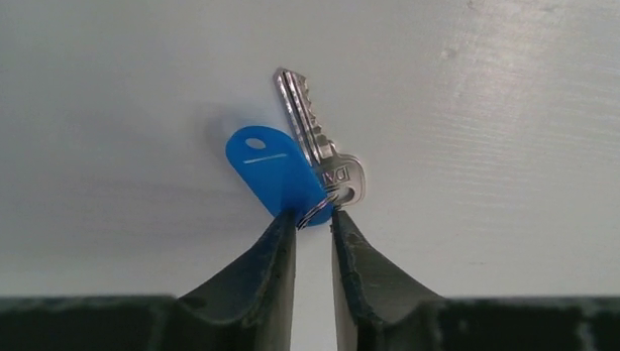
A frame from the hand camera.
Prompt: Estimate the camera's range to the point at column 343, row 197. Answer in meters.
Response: 0.150 meters

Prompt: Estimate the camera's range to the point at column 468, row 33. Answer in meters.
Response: 0.122 meters

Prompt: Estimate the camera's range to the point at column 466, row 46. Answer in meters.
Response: 0.124 meters

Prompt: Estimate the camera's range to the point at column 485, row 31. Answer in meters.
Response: 0.122 meters

